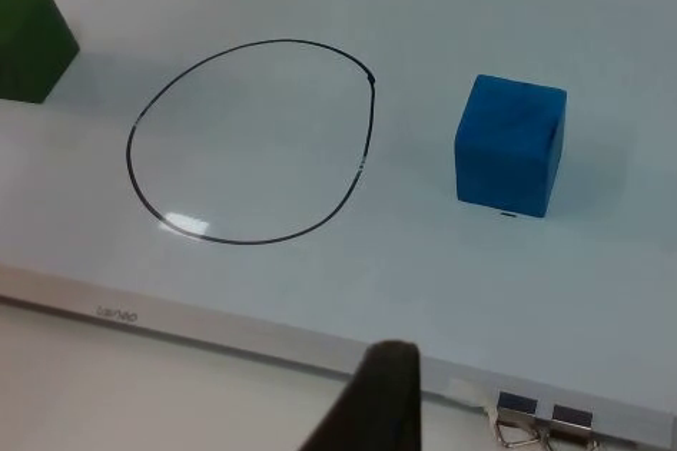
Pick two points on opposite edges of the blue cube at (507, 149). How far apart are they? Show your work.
Physical size ≈ 6.7 cm
Edge pixels: (496, 208), (520, 81)
Size in the image = √((520 - 496)² + (208 - 81)²) = 129 px
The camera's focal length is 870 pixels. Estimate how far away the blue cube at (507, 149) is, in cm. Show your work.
Depth = focal length × physical size / size in the image = 870 × 6.7 / 129 = 45.2 cm
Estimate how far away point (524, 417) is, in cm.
38.1
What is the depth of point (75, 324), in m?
0.432
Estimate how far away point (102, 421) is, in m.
0.398
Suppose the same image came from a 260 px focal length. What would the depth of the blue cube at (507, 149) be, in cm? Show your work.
Depth = focal length × physical size / size in the image = 260 × 6.7 / 129 = 13.5 cm
